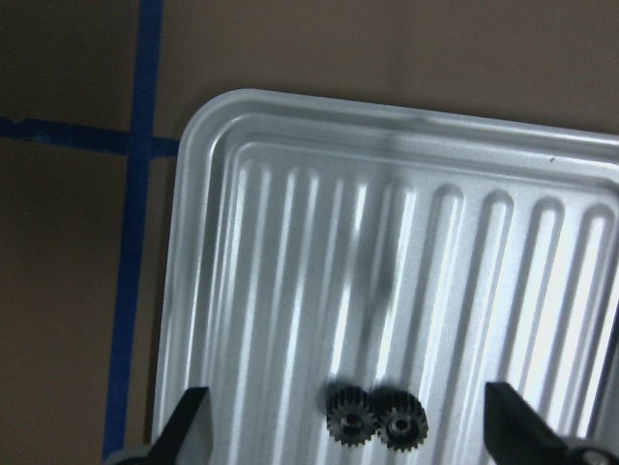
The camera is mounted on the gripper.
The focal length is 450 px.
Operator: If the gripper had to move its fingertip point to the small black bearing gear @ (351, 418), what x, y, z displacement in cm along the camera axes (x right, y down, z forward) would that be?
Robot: (0.5, 2.2, 3.3)
